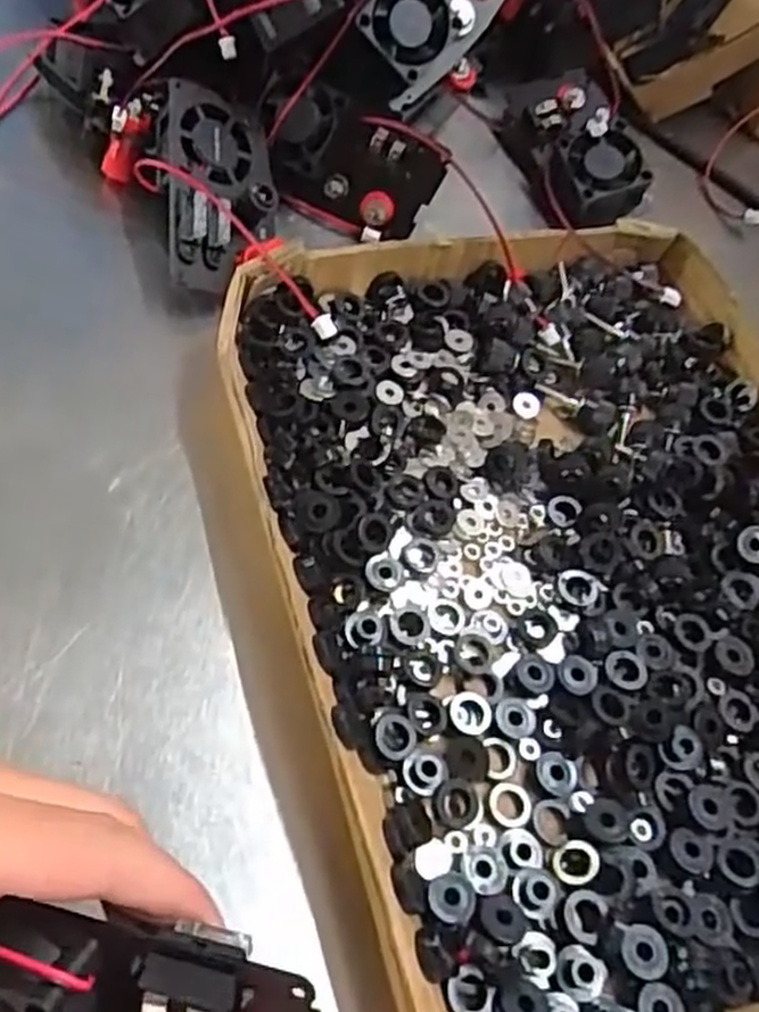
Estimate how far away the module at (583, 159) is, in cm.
46.1
